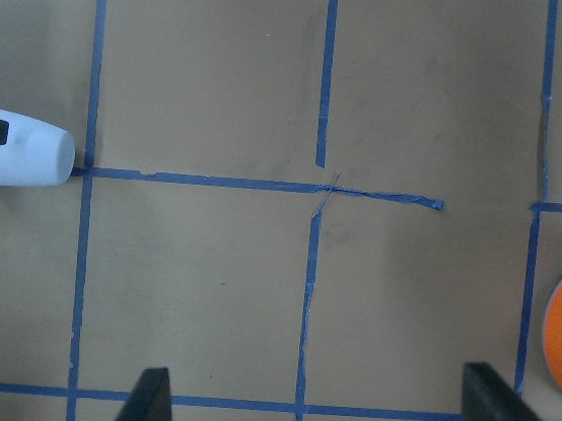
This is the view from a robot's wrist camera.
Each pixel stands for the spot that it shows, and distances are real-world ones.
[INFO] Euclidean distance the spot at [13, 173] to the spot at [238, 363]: 29.3 centimetres.
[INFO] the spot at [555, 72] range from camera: 50.2 centimetres.
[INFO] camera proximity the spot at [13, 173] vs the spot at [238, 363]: The spot at [13, 173].
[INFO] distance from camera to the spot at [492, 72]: 50.0 centimetres.
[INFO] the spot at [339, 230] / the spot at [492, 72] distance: 23.4 centimetres.
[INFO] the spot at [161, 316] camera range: 50.2 centimetres.
